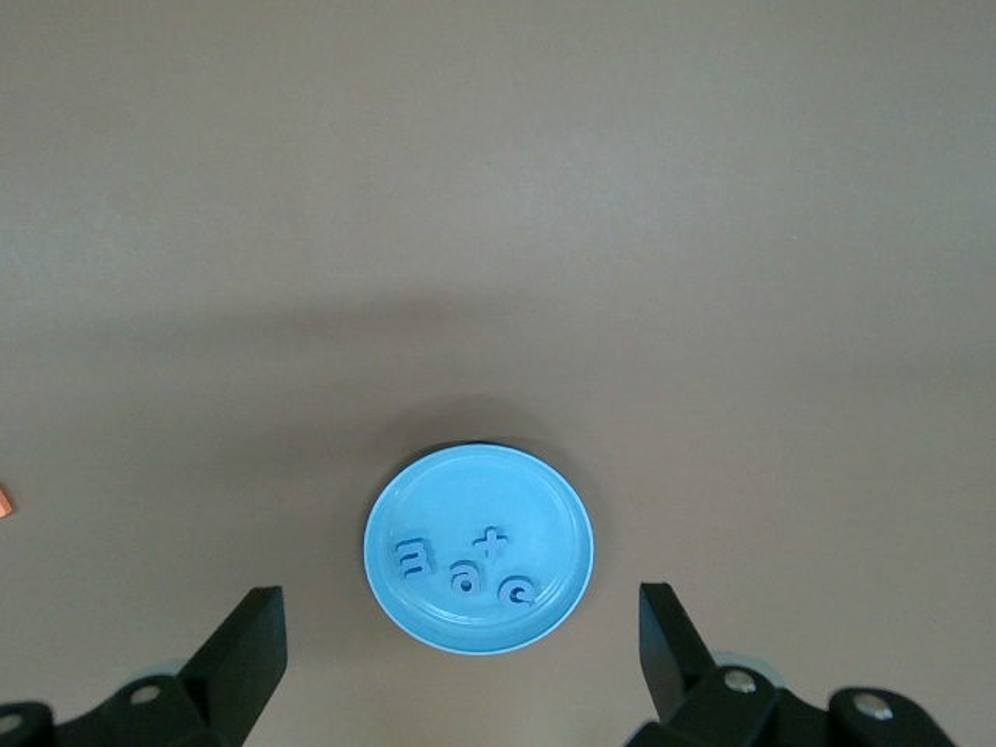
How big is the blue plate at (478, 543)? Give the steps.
Real span ≈ 19.6 cm
Opposite edges: (364, 549), (593, 549)
Span in pixels = 593 − 364 = 229 px
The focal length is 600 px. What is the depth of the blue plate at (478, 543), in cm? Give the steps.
Distance = focal length × real span ÷ span in pixels = 600 × 19.6 ÷ 229 = 51.4 cm
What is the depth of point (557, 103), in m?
0.47
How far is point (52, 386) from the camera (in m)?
0.50
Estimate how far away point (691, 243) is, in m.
0.49
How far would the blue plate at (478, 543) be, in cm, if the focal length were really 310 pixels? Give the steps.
Distance = focal length × real span ÷ span in pixels = 310 × 19.6 ÷ 229 = 26.5 cm
